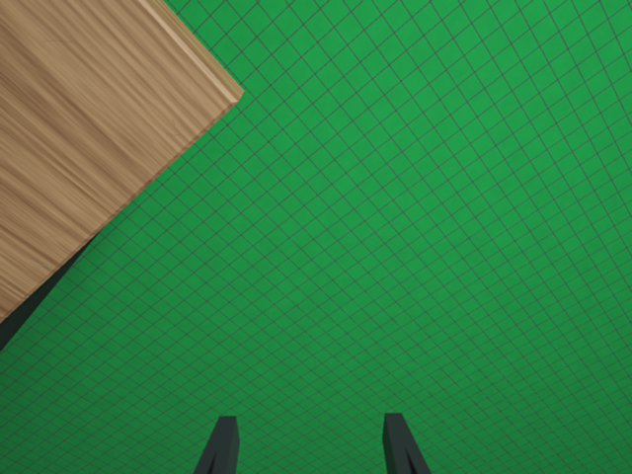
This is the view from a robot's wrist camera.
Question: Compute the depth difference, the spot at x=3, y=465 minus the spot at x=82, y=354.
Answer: 0.26 metres

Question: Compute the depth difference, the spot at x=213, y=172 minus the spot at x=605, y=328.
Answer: -0.30 metres

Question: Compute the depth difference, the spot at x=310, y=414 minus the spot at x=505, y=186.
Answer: 0.41 metres

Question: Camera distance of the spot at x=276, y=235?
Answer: 1.20 metres

